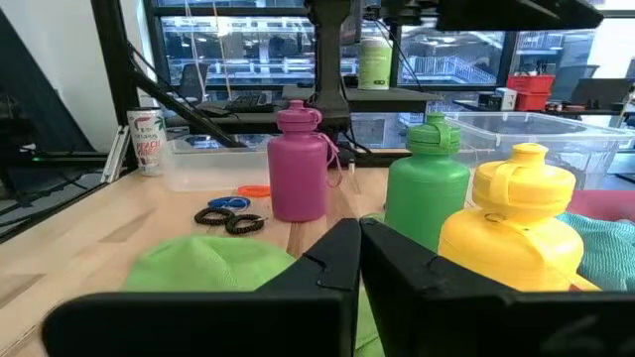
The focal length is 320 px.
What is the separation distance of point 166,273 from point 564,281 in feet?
0.97

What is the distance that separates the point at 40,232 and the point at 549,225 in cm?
55.0

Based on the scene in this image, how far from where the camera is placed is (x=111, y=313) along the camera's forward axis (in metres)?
0.04

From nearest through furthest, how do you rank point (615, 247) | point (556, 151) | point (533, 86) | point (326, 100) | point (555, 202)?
point (555, 202)
point (615, 247)
point (556, 151)
point (326, 100)
point (533, 86)

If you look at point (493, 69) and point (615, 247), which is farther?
point (493, 69)

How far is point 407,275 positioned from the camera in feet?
0.21

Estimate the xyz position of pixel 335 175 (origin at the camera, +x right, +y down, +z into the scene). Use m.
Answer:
(0.036, -0.009, 0.659)

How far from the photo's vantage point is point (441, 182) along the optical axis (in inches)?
11.24

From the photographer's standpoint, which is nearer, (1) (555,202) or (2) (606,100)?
(1) (555,202)

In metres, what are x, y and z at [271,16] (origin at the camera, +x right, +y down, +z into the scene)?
(-0.315, -1.104, 2.186)

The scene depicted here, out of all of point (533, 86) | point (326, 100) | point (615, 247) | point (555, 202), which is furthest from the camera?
point (533, 86)

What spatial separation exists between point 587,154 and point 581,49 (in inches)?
113.65

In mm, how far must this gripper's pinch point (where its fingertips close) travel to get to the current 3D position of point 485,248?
106

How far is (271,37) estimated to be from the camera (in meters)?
2.23

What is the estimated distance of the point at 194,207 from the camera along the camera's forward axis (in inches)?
19.73

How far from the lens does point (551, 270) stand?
16.7 centimetres

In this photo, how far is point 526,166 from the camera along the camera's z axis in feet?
0.57

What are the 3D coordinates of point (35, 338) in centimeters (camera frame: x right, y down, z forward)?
(-23.2, 13.1, 26.5)

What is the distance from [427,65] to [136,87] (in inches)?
84.79

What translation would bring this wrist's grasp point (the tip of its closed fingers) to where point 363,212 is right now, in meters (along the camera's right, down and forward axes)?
(0.059, 0.032, 0.389)

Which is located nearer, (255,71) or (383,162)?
(383,162)

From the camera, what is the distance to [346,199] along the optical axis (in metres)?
0.54

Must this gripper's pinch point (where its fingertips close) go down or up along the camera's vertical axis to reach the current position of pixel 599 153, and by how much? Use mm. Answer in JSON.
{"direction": "up", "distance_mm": 54}

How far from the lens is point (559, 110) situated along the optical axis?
226.0cm

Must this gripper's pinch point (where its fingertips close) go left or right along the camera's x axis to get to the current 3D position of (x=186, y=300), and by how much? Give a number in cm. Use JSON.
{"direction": "left", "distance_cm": 2.5}

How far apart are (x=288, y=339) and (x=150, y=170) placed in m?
0.69
